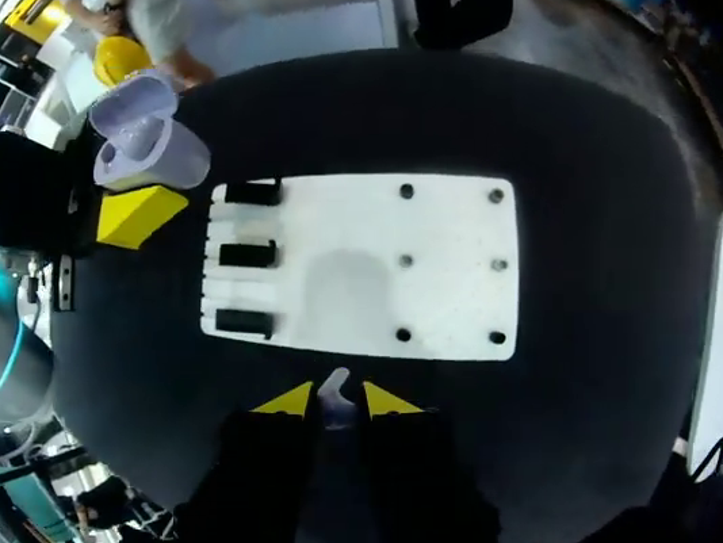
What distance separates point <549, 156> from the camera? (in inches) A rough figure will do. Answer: 9 inches
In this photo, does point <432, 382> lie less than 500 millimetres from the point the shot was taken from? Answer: yep
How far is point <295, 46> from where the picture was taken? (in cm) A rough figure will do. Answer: 95 centimetres
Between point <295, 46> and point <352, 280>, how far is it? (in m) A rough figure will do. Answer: 1.26 metres
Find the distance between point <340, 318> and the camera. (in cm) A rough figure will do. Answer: 24 centimetres
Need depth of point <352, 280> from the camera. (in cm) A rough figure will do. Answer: 24 centimetres
